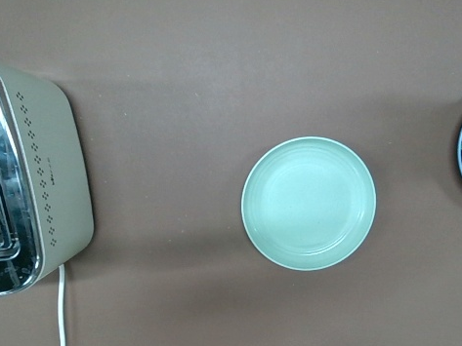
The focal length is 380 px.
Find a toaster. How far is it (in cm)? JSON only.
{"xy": [15, 208], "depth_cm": 37.9}
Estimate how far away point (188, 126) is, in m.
0.548
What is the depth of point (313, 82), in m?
0.544
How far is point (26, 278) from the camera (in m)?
0.396
